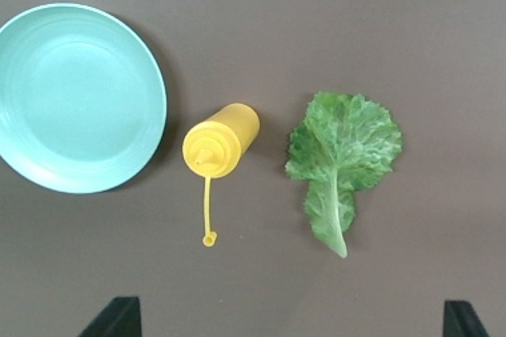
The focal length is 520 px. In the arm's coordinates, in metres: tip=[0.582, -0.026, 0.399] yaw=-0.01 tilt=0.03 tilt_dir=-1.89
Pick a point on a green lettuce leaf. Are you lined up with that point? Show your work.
Green lettuce leaf: at (346, 141)
Going straight down, the gripper lands at: (320, 129)
Gap right in the image ≈ 0.027 m
Gap up in the image ≈ -0.014 m
Image right, in the arm's axes = (cos(yaw), sin(yaw)) = (cos(-0.01), sin(-0.01)) = (1.000, -0.010)
Image up, in the arm's axes = (-sin(yaw), cos(yaw)) = (0.010, 1.000)
Move = gap right · image right + gap up · image up = 0.027 · (1.000, -0.010) + (-0.014) · (0.010, 1.000) = (0.027, -0.014) m
Target = tip + move = (0.582, -0.026) + (0.027, -0.014) = (0.609, -0.040) m
Distance to move = √(0.027² + (-0.014)²) = 0.030 m
Lined up (within 0.02 m)? 0.030 ≥ 0.02, so no
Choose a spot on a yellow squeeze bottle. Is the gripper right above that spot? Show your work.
Yellow squeeze bottle: at (216, 141)
Going straight down, the gripper lands at: (320, 129)
Gap right in the image ≈ -0.081 m
Gap up in the image ≈ 0.010 m (measured in the arm's xy plane; from this camera angle, the point appears below the landing spot)
Image right, in the arm's axes = (cos(yaw), sin(yaw)) = (cos(-0.01), sin(-0.01)) = (1.000, -0.010)
Image up, in the arm's axes = (-sin(yaw), cos(yaw)) = (0.010, 1.000)
Move = gap right · image right + gap up · image up = -0.081 · (1.000, -0.010) + 0.010 · (0.010, 1.000) = (-0.081, 0.011) m
Target = tip + move = (0.582, -0.026) + (-0.081, 0.011) = (0.501, -0.015) m
Distance to move = √((-0.081)² + 0.011²) = 0.082 m
Lined up (within 0.02 m)? 0.082 ≥ 0.02, so no
